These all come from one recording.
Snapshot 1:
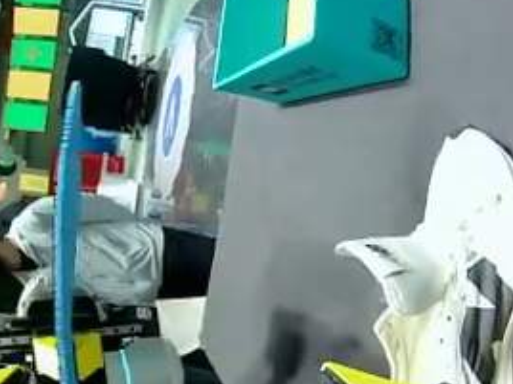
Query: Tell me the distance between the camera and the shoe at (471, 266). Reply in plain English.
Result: Depth: 10.7 inches.
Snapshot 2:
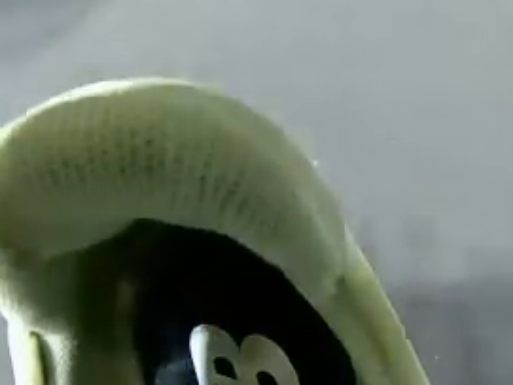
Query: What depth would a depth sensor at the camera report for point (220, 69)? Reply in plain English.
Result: Estimated at 7.3 inches.
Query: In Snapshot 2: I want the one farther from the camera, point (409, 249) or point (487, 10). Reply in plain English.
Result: Point (487, 10) lies farther out.
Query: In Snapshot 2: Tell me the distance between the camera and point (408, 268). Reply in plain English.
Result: Maybe 5.8 inches.
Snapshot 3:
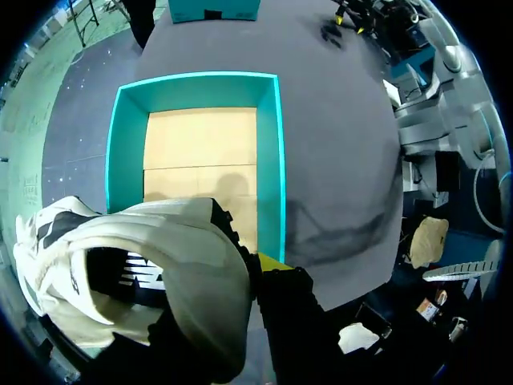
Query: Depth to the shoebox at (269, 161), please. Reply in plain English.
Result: Approximately 11.6 inches.
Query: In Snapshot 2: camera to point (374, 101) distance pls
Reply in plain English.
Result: Estimated at 7.0 inches.
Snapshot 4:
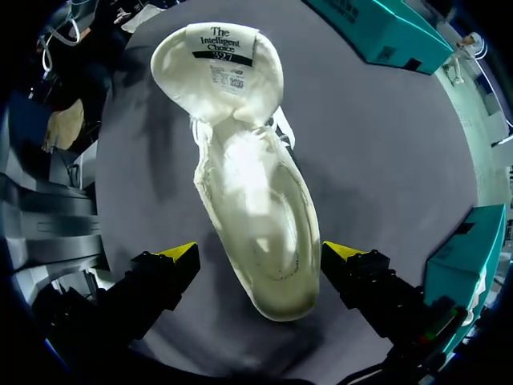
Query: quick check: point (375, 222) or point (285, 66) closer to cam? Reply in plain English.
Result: Point (375, 222), I think.
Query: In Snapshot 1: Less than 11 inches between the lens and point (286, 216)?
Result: No
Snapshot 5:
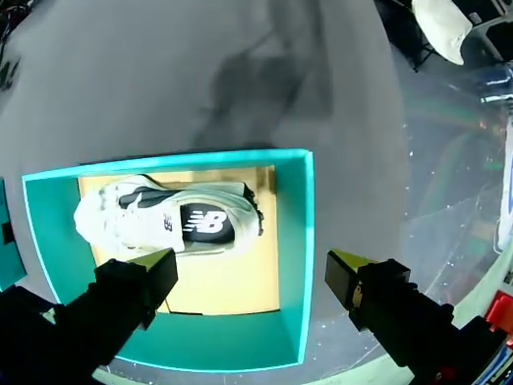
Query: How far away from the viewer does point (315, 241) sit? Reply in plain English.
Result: About 13.5 inches from the camera.
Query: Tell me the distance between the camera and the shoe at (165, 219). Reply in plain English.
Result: Approximately 8.6 inches.
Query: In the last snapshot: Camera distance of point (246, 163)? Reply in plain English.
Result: That's 8.5 inches.
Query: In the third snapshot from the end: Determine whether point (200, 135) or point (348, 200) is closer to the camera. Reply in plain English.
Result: Point (200, 135) is in front.
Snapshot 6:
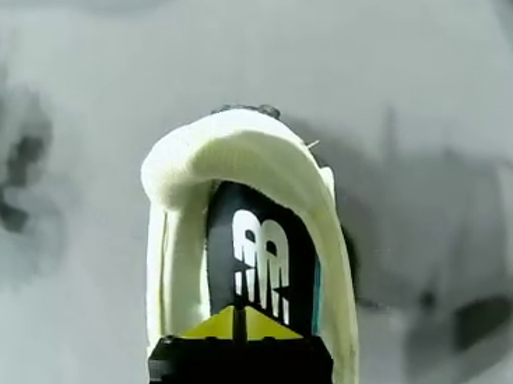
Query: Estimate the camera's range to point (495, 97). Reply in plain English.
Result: Around 6.9 inches.
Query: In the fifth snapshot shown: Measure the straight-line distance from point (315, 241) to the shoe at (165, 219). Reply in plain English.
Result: ~9.7 inches
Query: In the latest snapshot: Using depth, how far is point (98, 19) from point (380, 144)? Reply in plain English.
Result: They're about 10.1 inches apart.
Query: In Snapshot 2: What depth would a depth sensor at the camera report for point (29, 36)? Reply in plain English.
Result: I'd estimate 8.1 inches.
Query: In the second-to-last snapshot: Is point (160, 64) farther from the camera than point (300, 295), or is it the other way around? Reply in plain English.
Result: Farther: point (160, 64)
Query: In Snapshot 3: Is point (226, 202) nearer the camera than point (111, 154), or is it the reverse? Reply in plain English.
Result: The closer one is point (111, 154).
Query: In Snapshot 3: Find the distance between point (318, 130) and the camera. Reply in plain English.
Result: About 16.4 inches from the camera.
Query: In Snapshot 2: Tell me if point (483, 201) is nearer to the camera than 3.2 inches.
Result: No
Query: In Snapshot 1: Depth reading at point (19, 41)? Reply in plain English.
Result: 243.0 inches.
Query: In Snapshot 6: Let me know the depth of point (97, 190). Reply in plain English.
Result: 7.6 inches from the camera.
